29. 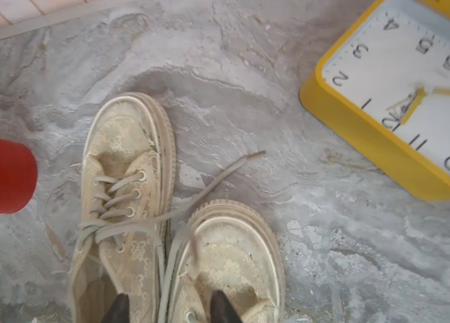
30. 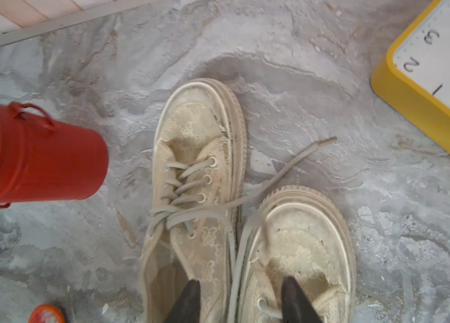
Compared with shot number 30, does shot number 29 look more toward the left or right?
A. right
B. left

A. right

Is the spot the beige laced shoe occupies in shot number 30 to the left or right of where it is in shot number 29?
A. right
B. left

A. right

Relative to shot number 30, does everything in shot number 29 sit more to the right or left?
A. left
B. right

A. left

